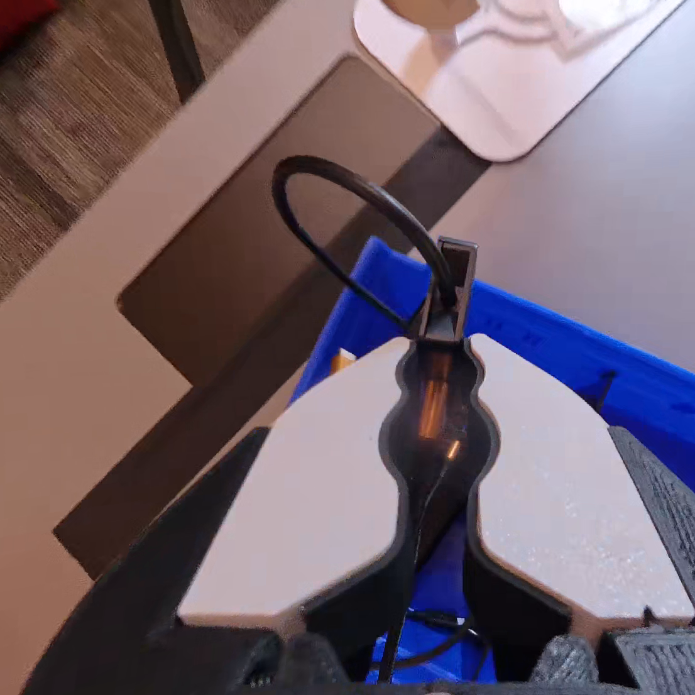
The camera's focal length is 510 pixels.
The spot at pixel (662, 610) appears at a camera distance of 2.2 in.
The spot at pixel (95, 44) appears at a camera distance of 54.6 in.
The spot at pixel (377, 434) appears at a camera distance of 3.6 in.
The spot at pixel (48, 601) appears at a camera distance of 15.6 in.
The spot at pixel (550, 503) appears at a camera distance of 2.9 in.
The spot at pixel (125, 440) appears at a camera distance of 15.7 in.
